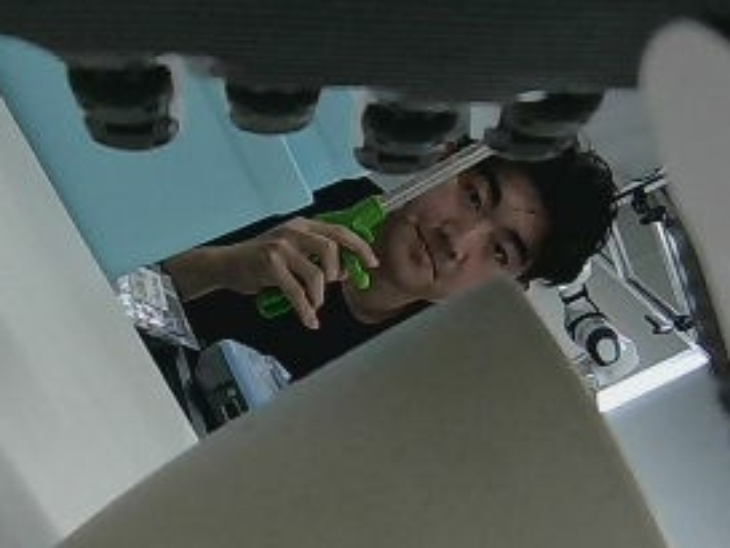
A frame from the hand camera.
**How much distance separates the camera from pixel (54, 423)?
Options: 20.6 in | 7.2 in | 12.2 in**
12.2 in

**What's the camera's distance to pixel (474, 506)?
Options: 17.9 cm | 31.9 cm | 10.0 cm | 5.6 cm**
17.9 cm

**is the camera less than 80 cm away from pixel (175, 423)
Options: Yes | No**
Yes

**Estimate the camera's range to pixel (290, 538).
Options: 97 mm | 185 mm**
185 mm

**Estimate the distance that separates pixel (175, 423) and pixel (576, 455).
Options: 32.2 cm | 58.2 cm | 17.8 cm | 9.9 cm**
32.2 cm

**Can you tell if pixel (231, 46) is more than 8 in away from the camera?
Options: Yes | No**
No

